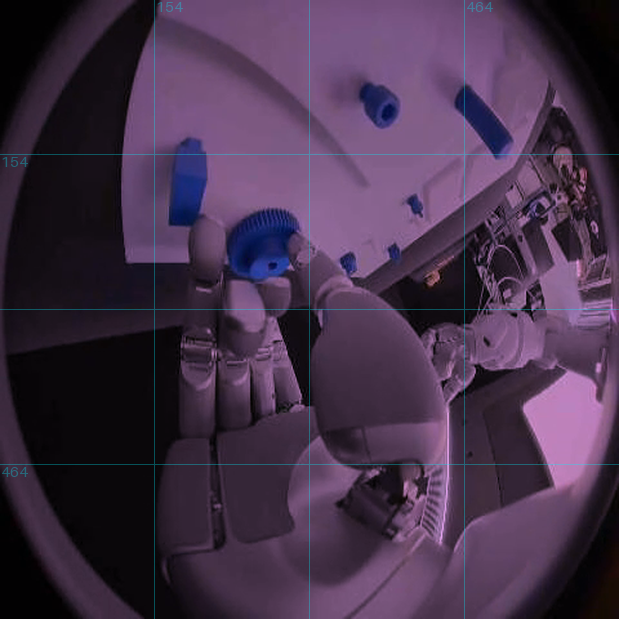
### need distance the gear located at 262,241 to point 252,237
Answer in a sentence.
Measured point to point, the gear located at 262,241 and point 252,237 are 0.008 meters apart.

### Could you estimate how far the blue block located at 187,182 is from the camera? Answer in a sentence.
The blue block located at 187,182 appears at a camera distance of 0.046 meters.

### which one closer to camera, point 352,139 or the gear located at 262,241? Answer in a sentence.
Of point 352,139 and the gear located at 262,241, the shallower in depth is point 352,139.

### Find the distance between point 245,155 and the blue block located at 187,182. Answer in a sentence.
Measured in 3D, the distance from point 245,155 to the blue block located at 187,182 is 0.037 meters.

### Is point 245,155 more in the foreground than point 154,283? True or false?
true

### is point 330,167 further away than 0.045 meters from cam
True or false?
true

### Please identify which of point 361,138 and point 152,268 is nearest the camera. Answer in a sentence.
Between point 152,268 and point 361,138, the nearer to the camera turns out to be point 361,138.

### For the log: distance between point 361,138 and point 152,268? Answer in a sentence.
From point 361,138 to point 152,268 it is 0.160 meters.

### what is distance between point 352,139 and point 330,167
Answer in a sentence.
The direct distance between point 352,139 and point 330,167 works out to 0.021 meters.

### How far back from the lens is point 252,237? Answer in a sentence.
The z-distance from the camera to point 252,237 is 0.111 meters.

